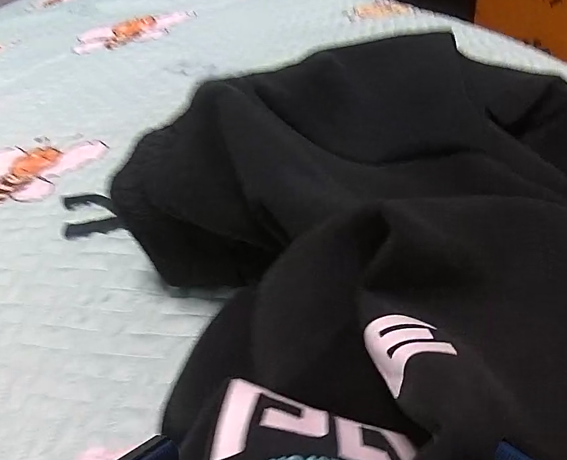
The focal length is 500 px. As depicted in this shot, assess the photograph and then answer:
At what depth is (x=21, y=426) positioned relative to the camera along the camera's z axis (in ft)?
0.646

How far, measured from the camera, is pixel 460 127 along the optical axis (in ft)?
0.842

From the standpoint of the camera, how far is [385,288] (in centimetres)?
16.3

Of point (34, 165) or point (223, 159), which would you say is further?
point (34, 165)

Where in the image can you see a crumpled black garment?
(411,186)

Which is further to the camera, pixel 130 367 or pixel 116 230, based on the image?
pixel 116 230

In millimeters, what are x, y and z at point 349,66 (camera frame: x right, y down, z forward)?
(42, -111, 319)

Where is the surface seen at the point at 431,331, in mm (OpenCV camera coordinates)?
(44, 30, 141)

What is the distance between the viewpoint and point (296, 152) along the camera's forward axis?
227 millimetres

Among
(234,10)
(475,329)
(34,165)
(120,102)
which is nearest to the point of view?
(475,329)

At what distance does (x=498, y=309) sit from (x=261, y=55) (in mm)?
424

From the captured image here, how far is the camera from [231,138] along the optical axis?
22.1 centimetres

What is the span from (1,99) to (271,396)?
22.08 inches

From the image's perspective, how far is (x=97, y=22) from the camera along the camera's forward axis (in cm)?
72.6

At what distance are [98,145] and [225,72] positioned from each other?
0.152m

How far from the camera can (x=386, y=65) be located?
0.307 metres

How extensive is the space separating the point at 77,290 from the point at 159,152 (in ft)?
0.300

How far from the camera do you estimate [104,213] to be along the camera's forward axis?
0.314 metres
